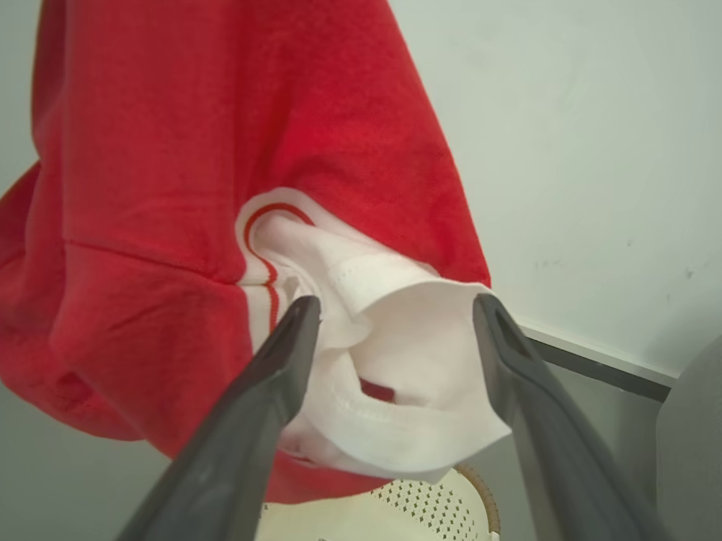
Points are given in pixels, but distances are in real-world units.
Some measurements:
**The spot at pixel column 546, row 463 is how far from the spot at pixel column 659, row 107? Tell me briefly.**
roughly 0.553 m

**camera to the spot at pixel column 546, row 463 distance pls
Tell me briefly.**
Maybe 0.059 m.

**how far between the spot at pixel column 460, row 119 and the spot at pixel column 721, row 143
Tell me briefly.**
Close to 0.340 m.

